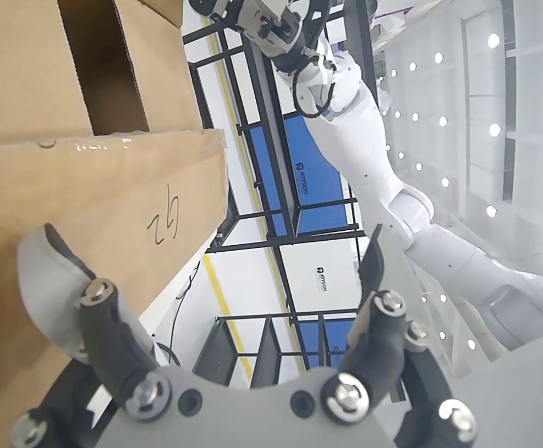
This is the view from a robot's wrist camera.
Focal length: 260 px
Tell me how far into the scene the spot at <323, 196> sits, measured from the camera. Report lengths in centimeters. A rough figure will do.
approximately 319 cm

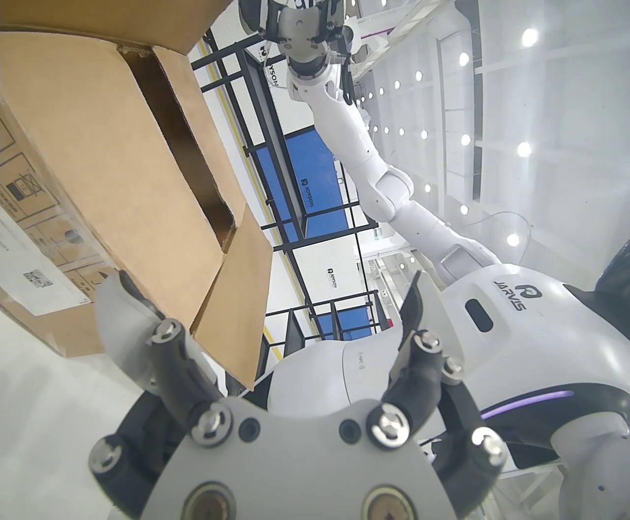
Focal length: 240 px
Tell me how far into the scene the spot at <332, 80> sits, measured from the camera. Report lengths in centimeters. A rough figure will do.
approximately 40 cm

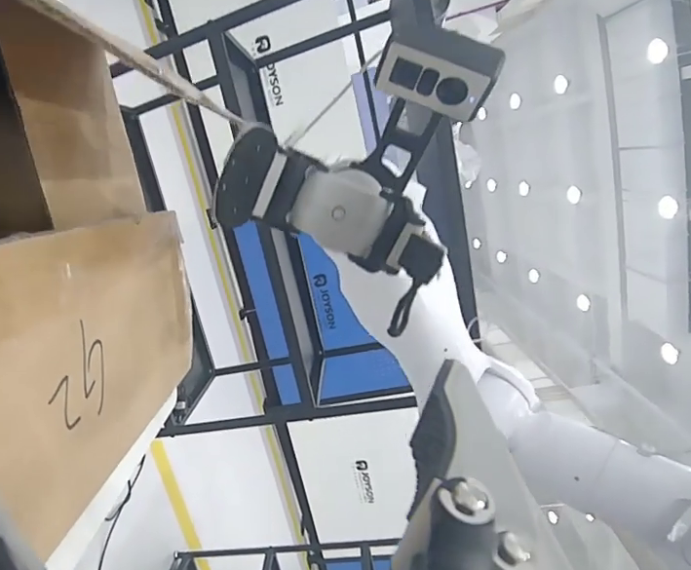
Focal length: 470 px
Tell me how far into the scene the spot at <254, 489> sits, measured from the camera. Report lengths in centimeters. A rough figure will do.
approximately 266 cm

